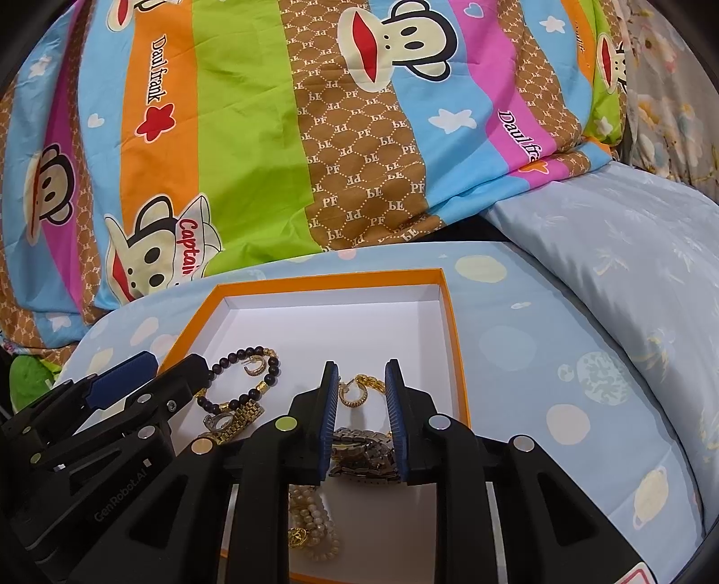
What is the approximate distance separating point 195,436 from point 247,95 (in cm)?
40.5

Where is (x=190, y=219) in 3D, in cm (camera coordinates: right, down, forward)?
(-22.3, -10.9, 30.4)

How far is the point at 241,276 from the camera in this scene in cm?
29.0

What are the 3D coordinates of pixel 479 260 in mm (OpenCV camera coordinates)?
(120, -43, 265)

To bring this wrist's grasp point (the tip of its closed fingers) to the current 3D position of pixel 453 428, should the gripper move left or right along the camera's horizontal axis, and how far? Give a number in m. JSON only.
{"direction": "right", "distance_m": 0.025}

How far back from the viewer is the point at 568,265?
0.630ft

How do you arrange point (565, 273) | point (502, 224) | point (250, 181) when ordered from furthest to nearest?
point (250, 181), point (502, 224), point (565, 273)

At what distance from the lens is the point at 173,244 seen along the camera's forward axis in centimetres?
31.4

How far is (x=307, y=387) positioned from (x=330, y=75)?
15.01 inches

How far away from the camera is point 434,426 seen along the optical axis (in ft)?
0.237

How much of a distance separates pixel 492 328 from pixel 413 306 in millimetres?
65

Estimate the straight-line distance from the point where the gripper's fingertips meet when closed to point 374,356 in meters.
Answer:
0.061

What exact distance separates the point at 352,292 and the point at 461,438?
0.172 metres

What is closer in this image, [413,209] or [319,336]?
[319,336]

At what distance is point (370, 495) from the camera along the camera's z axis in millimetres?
117

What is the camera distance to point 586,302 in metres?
0.175

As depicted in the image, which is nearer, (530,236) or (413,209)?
(530,236)

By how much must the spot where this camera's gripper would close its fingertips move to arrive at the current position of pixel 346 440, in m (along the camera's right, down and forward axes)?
(-0.009, 0.035, 0.002)

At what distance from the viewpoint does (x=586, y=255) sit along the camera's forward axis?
185mm

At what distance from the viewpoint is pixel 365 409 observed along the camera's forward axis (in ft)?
0.522

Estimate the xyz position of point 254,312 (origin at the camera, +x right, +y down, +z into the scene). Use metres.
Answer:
(-0.100, 0.010, 0.246)

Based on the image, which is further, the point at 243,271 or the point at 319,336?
the point at 243,271

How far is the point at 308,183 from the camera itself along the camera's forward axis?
32.0 centimetres

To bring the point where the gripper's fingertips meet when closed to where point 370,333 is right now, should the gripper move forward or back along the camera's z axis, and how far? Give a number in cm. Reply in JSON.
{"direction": "forward", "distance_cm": 7.7}

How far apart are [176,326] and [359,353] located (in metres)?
0.200

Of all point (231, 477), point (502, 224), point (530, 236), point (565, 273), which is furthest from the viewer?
point (502, 224)

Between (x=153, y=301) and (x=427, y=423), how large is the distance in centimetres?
36.7
